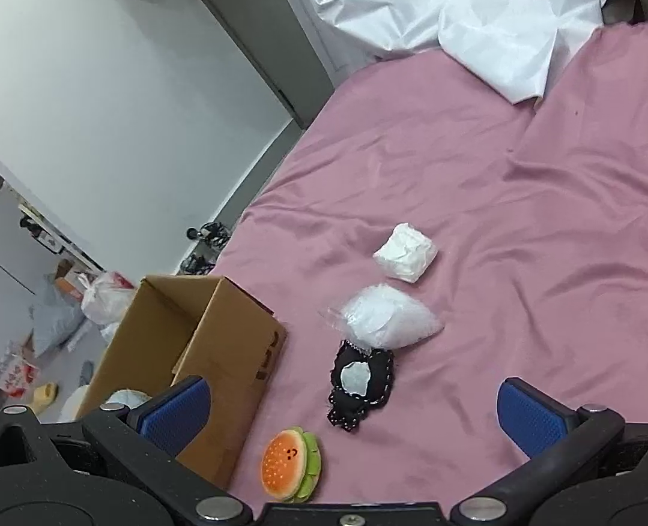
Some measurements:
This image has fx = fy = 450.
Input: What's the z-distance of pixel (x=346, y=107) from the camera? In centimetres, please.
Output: About 64.7 centimeters.
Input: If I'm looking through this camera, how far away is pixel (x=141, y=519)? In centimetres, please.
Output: About 5.1 centimeters.
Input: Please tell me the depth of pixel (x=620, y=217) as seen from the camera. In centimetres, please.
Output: About 27.9 centimeters.
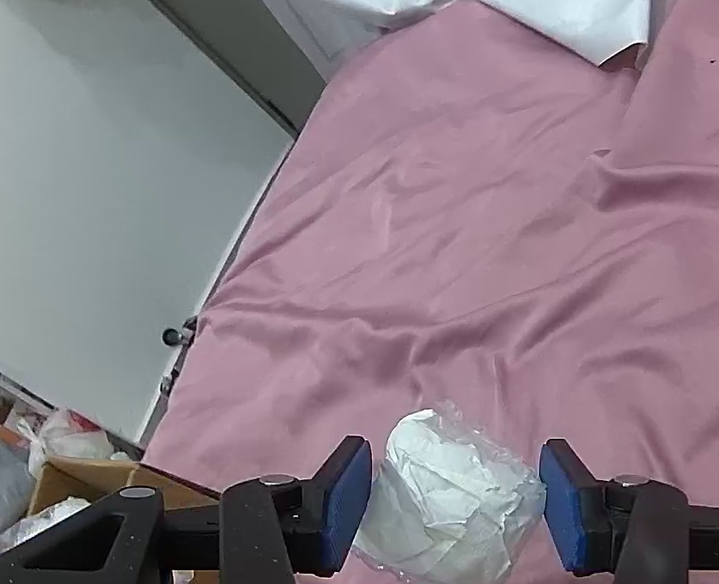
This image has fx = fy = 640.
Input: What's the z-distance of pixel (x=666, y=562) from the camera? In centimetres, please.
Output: About 6.7 centimeters.
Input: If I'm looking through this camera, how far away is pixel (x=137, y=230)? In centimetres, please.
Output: About 145.9 centimeters.
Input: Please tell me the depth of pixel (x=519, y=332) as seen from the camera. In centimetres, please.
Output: About 29.0 centimeters.
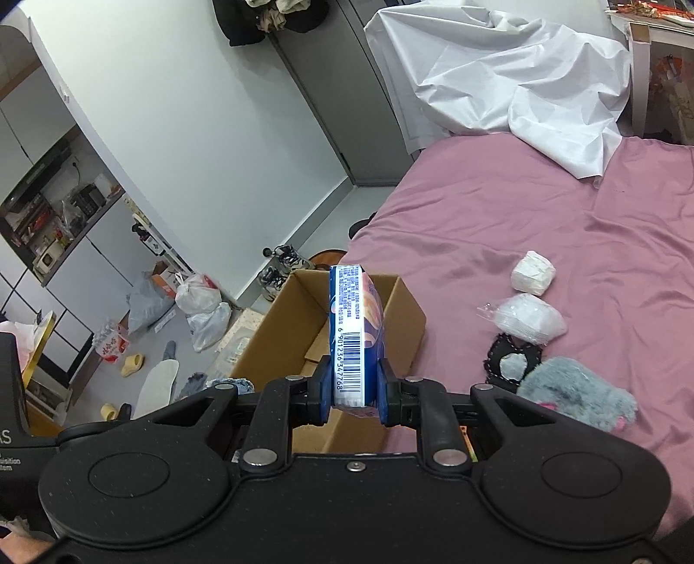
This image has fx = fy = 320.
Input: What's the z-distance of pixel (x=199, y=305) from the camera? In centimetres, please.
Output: About 127.1 centimeters.
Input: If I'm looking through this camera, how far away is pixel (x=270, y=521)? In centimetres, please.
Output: About 4.0 centimeters.
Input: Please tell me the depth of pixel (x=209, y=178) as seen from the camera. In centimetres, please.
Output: About 119.2 centimeters.
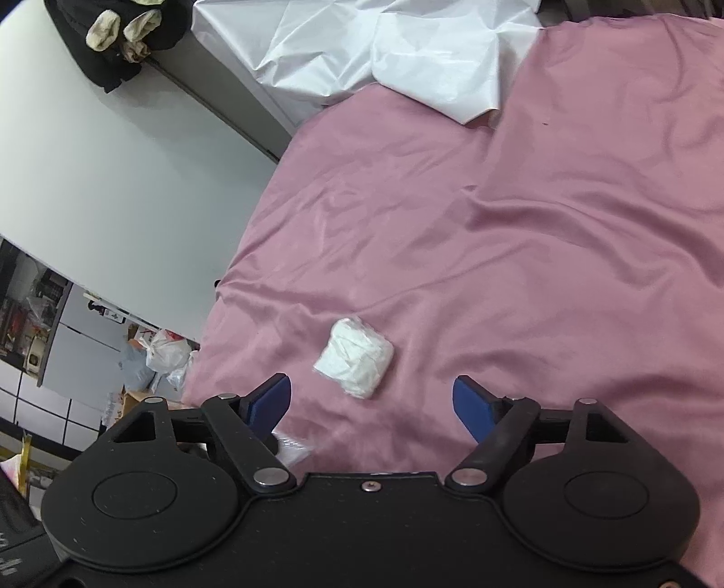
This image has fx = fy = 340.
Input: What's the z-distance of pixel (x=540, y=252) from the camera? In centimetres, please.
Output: About 17.7 centimeters.
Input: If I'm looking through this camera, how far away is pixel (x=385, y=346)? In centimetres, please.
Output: About 20.5 centimeters.
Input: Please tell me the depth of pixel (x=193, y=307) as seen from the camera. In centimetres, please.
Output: About 127.0 centimeters.
